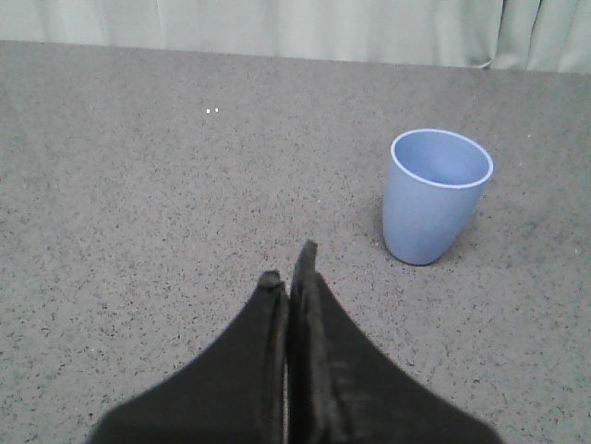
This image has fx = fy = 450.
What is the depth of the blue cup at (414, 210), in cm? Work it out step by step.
Actual size ≈ 11.9 cm
Opposite edges: (392, 254), (455, 133)
Apparent size = √((455 − 392)² + (254 − 133)²) = 136 px
Depth = focal length × actual size / apparent size = 450 × 11.9 / 136 = 39.4 cm
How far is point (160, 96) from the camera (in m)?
0.623
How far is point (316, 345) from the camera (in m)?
0.082
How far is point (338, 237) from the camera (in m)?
0.434
